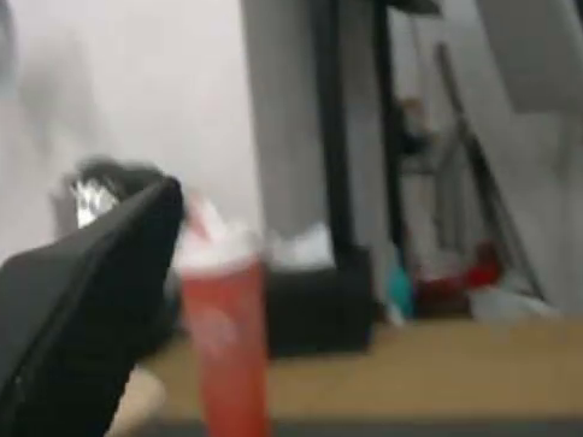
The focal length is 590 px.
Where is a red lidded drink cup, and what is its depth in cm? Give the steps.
Location: (228, 356)
Edge pixels: (192, 346), (266, 336)
Size in pixels = √((266 − 192)² + (346 − 336)²) = 75 px
Real size ≈ 7.1 cm
Distance = focal length × real size / size in pixels = 590 × 7.1 / 75 = 55.9 cm
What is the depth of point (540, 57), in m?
1.888
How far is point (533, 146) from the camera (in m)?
3.243
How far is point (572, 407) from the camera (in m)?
0.649
